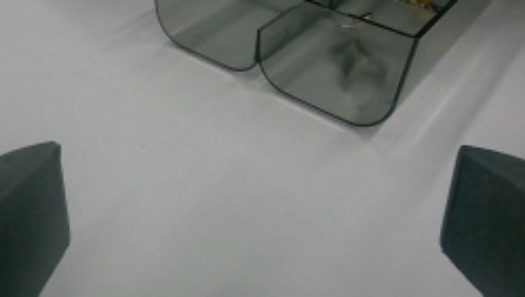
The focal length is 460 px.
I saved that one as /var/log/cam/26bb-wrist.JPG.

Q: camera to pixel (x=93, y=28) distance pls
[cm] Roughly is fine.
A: Its depth is about 24cm.
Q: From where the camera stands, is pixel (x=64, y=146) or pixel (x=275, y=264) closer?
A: Pixel (x=275, y=264) is closest.
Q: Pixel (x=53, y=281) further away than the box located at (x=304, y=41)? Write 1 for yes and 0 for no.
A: 0
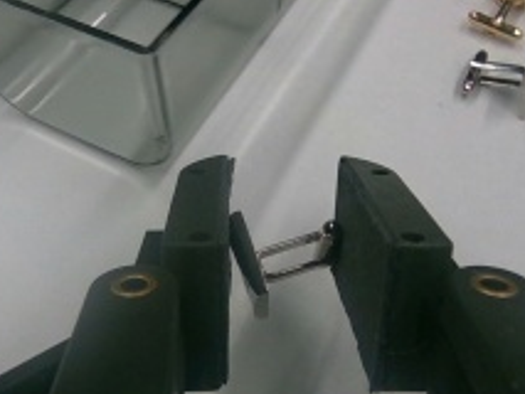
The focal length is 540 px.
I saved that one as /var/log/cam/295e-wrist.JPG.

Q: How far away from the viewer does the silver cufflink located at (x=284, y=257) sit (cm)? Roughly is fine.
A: That's 10cm.
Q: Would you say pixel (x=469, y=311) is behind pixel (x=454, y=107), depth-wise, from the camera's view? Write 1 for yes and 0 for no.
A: 0
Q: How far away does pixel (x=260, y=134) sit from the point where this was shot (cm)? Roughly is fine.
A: Close to 15cm.
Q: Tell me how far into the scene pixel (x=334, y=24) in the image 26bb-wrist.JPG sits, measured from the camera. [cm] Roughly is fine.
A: About 16cm.
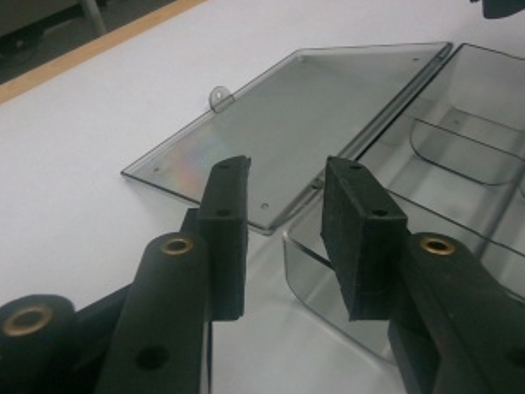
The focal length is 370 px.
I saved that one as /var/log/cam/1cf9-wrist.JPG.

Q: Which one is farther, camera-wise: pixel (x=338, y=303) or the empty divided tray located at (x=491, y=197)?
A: The empty divided tray located at (x=491, y=197) lies farther out.
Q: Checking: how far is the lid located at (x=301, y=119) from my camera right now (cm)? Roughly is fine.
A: It's roughly 26cm from the lens.
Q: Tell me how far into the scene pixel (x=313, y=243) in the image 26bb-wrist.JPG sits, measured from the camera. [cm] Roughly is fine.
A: Roughly 14cm.
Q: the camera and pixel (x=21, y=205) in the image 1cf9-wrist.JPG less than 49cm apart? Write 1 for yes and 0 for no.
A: 1
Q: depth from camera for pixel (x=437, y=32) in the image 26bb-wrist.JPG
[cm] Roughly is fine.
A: About 17cm.
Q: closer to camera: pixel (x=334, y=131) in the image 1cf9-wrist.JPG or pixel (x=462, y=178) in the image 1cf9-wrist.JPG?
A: Going with pixel (x=462, y=178) in the image 1cf9-wrist.JPG.
